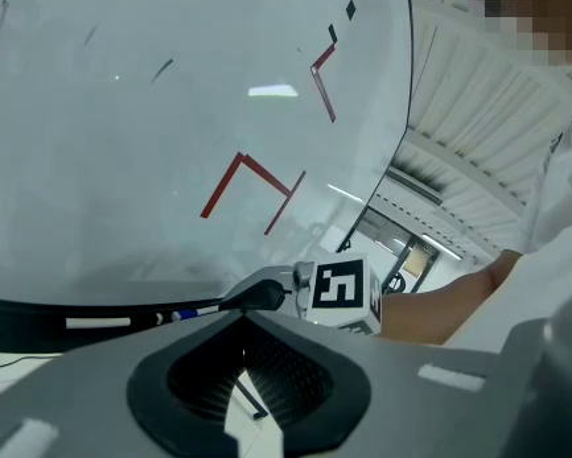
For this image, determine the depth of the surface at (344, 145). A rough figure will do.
39 cm
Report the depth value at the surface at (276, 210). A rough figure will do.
32 cm
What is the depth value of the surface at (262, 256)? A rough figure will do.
37 cm
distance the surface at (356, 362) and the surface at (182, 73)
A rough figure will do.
19 cm
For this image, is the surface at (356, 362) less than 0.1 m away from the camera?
yep
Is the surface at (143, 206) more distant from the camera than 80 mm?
yep
